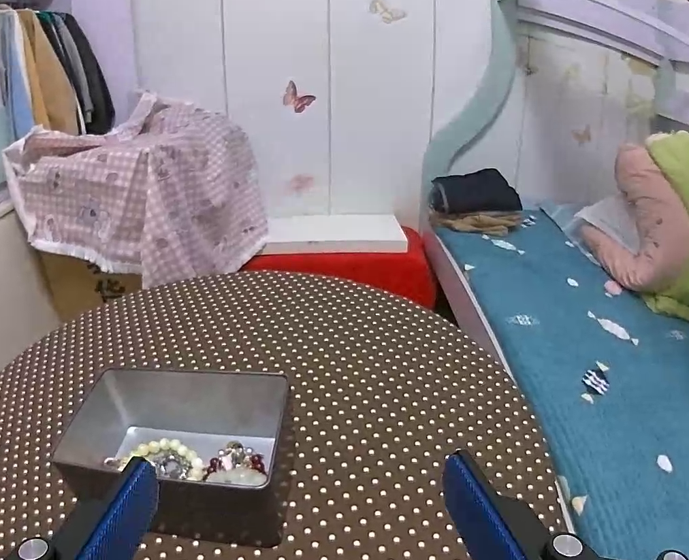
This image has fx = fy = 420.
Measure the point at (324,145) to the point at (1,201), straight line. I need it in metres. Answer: 1.20 m
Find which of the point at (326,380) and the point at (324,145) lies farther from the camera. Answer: The point at (324,145)
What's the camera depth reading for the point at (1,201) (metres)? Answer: 0.93 m
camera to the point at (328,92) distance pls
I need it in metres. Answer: 1.56 m
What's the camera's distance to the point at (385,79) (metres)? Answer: 1.54 m
